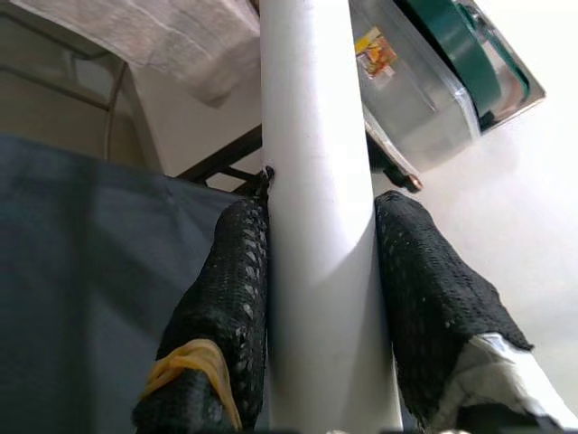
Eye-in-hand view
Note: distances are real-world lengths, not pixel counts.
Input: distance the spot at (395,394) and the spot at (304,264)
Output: ~3.2cm
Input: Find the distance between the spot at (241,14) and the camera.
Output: 65.3cm from the camera.
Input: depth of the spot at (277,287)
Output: Roughly 8.0cm from the viewpoint.
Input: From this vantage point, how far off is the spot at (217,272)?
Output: Approximately 6.4cm.
